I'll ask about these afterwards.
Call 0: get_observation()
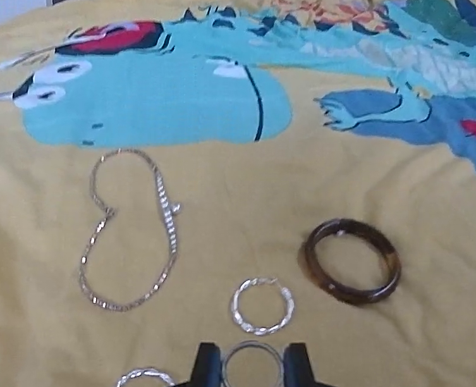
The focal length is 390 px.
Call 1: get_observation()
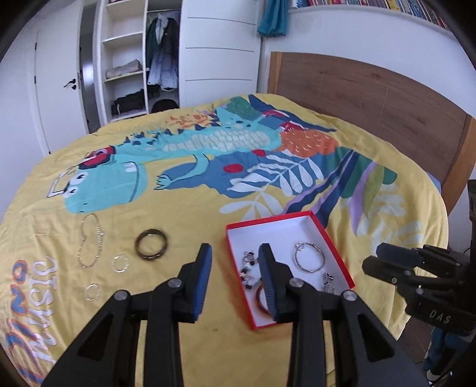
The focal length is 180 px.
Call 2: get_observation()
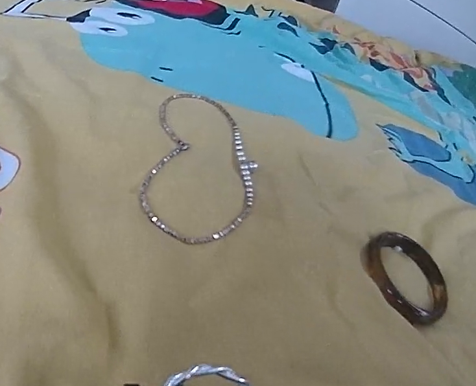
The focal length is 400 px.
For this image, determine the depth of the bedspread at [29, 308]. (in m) about 0.146 m
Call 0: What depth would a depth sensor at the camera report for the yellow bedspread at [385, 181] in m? about 0.343 m
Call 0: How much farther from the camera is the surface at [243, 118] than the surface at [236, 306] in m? about 0.176 m
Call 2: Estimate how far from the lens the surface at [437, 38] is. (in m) about 1.417 m
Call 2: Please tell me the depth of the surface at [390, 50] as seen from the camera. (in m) about 0.977 m
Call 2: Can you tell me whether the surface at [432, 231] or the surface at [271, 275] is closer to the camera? the surface at [271, 275]
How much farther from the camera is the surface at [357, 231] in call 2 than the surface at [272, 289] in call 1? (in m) 0.196 m
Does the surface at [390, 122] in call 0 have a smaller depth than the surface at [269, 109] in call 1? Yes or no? yes
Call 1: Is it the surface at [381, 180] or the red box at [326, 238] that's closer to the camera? the red box at [326, 238]
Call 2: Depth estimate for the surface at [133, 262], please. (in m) about 0.190 m
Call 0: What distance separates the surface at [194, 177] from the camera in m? about 0.327 m
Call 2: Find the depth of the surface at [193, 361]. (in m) about 0.158 m
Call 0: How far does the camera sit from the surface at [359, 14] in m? about 0.855 m
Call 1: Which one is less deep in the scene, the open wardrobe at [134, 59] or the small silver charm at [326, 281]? the small silver charm
